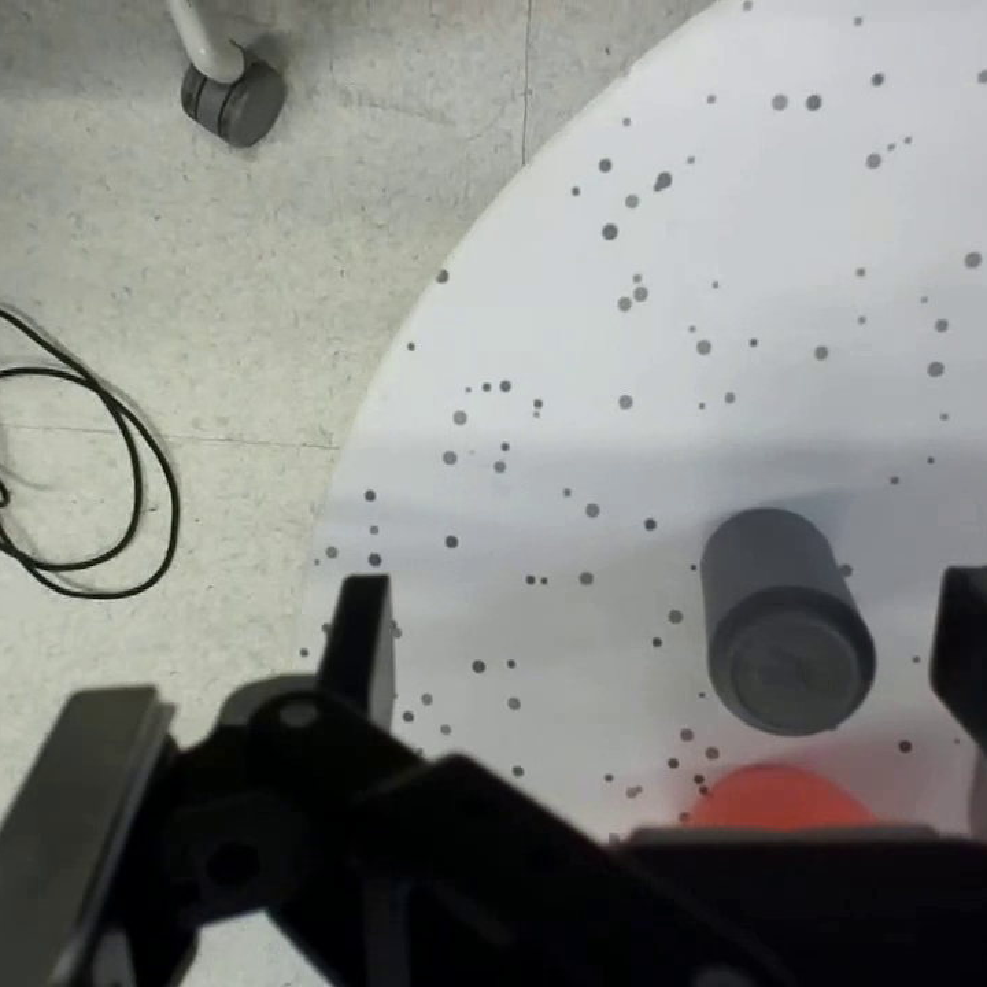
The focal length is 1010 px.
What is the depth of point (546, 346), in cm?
21.8
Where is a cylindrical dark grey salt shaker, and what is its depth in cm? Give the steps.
Location: (788, 635)
Endpoints: (707, 627), (860, 616)
Apparent size = √((860 − 707)² + (627 − 616)²) = 153 px
True size ≈ 2.5 cm
Distance = focal length × true size ÷ apparent size = 1010 × 2.5 ÷ 153 = 16.5 cm
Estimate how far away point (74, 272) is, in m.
0.82
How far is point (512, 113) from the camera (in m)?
0.73
